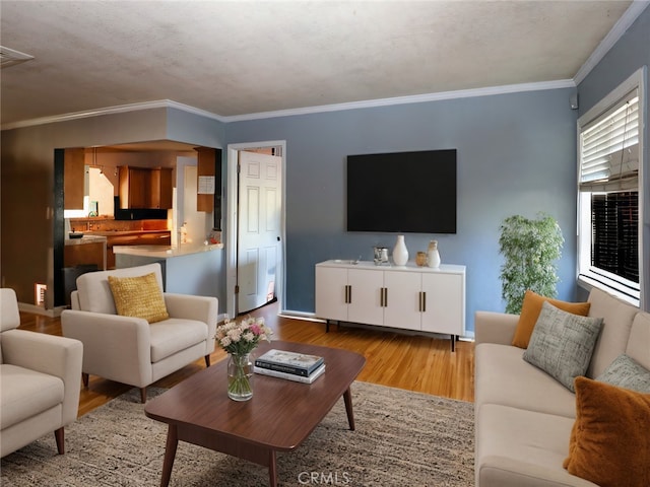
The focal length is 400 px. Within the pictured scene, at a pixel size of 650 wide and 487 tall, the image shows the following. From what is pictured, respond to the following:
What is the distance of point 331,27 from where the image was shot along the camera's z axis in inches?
107

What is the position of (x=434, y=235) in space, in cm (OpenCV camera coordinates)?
(118, -8, 436)

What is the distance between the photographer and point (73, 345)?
2172 millimetres

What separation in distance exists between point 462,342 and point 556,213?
5.11ft

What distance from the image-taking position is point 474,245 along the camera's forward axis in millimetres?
4180

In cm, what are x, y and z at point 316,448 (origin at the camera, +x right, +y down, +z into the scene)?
(-5, 113, 223)

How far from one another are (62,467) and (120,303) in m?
1.19

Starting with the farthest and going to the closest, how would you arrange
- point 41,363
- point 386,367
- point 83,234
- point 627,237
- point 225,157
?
point 83,234, point 225,157, point 386,367, point 627,237, point 41,363

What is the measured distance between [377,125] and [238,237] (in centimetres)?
228

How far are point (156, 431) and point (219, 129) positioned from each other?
12.7 ft

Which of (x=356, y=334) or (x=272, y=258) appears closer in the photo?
(x=356, y=334)

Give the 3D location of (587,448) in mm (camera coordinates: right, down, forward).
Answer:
(815, 639, 1256)

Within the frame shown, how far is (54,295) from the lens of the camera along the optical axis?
17.7ft

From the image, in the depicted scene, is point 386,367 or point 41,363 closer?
point 41,363

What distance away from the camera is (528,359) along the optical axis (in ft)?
7.51

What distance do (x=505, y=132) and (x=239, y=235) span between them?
3.35 metres

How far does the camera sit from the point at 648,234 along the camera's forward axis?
236 centimetres

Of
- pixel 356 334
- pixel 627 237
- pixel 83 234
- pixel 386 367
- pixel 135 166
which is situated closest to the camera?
pixel 627 237

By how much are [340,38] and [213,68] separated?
1.21m

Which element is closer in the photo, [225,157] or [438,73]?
[438,73]

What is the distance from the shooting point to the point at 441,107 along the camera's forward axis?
168 inches

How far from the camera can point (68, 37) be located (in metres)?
2.82

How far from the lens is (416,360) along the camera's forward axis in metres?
3.64
